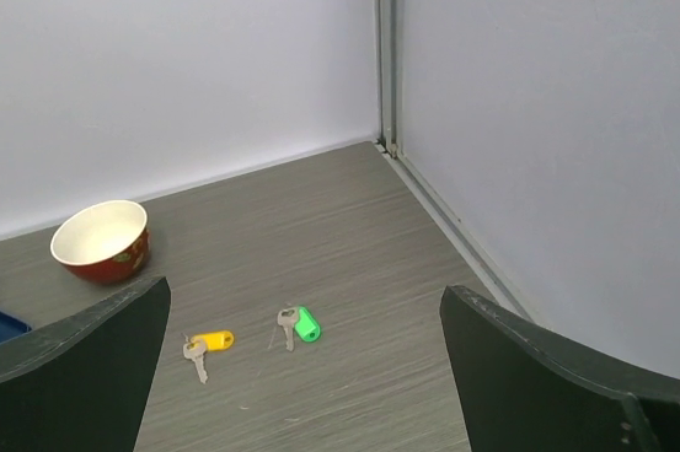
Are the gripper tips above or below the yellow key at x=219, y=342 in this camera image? Above.
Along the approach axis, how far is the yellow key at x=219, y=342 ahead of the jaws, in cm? 15.6 centimetres.
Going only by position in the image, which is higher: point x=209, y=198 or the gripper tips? Point x=209, y=198.
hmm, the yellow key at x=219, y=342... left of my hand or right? Left.
